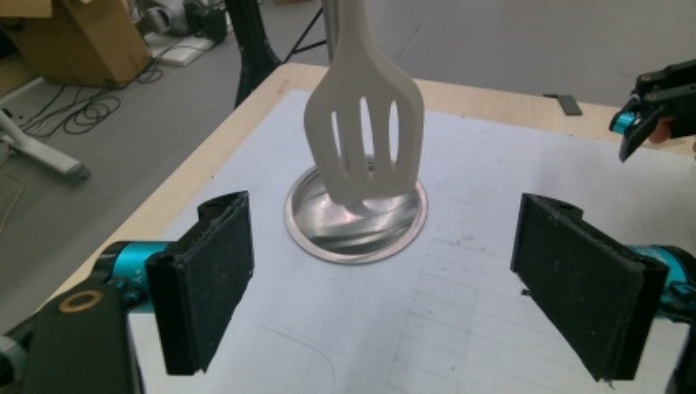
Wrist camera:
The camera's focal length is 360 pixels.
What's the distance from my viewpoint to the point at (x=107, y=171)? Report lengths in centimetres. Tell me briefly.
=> In camera coordinates, the point at (x=107, y=171) has a depth of 141.3 centimetres.
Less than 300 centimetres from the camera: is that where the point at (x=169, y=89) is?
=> yes
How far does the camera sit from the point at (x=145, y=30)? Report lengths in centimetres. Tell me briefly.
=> Along the camera's viewing axis, the point at (x=145, y=30) is 199.6 centimetres out.
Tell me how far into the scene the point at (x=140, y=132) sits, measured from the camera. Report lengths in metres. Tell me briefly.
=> In this image, the depth of the point at (x=140, y=132) is roughly 1.570 metres.
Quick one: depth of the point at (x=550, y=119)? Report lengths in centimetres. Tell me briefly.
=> Looking through the camera, the point at (x=550, y=119) is about 46.6 centimetres away.
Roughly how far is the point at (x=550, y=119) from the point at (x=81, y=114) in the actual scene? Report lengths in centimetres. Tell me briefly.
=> Straight-line distance, the point at (x=550, y=119) to the point at (x=81, y=114): 200.0 centimetres.
